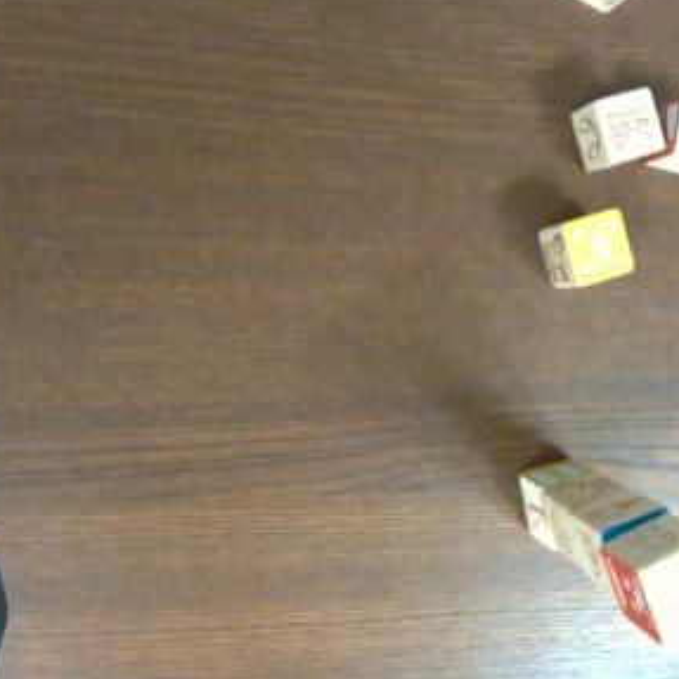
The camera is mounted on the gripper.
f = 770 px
Could you work out the distance between the yellow cube at (585,242) and the pale block at (616,124), in centimetres?
Answer:
about 5.9 cm
Would you mind estimating how wide the pale block at (616,124) is, in centimetres?
Answer:
about 3.8 cm
Tell me if the yellow cube at (585,242) is wider than 2 cm. Return a boolean.
Answer:
true
Looking at this photo, what's the depth of the yellow cube at (585,242), in centimetres?
Answer:
about 35.6 cm
